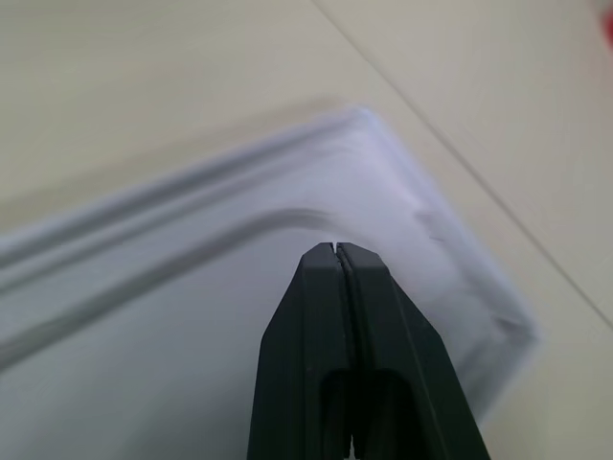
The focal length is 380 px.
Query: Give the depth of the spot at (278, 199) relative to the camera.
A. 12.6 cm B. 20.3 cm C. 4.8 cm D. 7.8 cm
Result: A. 12.6 cm
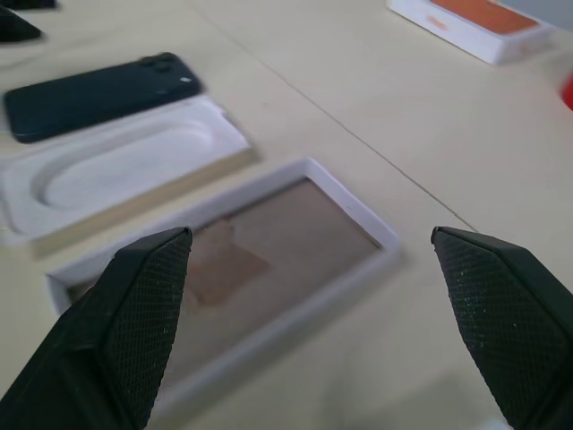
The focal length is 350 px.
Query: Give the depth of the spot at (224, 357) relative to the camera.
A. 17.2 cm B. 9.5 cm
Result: A. 17.2 cm
